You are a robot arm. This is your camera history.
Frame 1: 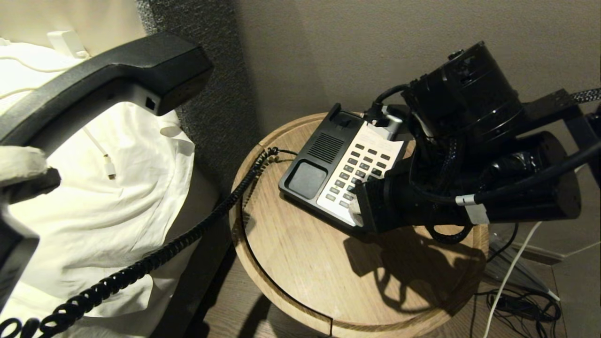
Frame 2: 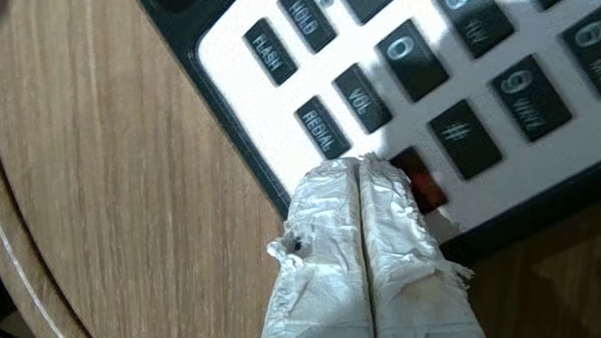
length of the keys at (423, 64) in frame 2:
14 mm
